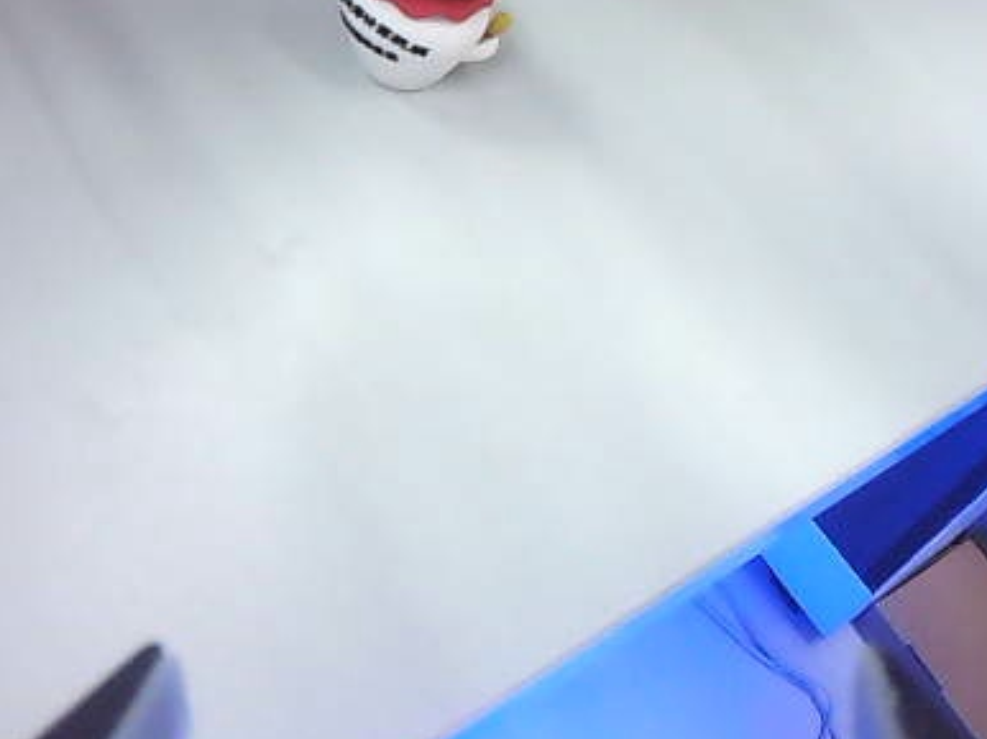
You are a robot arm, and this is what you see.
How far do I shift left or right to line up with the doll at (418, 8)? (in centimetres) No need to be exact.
6 left

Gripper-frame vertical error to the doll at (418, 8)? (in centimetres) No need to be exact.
5 down

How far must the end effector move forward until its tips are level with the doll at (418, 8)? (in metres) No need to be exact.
0.30

